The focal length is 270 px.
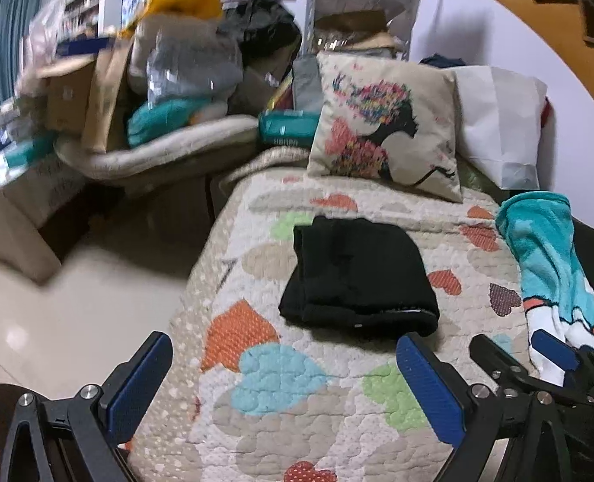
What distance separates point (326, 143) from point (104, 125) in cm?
63.0

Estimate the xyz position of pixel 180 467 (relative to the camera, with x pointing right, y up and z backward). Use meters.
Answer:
(-0.102, -0.201, -0.155)

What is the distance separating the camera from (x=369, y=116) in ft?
1.757

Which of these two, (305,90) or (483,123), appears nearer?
(483,123)

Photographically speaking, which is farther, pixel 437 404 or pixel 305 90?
pixel 305 90

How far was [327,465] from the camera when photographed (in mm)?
168

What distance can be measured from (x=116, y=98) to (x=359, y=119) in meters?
0.665

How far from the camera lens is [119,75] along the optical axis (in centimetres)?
52.9

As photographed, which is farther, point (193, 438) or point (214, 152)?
point (214, 152)

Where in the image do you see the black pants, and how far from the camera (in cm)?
[356, 276], 29.8 cm

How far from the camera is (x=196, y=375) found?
240mm

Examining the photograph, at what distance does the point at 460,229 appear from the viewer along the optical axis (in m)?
0.464

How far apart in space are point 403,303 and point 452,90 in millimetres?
624

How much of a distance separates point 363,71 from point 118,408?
71.5 centimetres

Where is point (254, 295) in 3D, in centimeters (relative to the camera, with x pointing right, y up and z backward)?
(-5.3, -6.8, -32.8)

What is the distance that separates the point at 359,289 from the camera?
0.906ft

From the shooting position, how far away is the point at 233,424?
0.197m

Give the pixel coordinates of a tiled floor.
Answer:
[48,310]

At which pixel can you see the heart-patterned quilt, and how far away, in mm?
(281, 397), 223 mm

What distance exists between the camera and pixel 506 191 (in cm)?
55.2
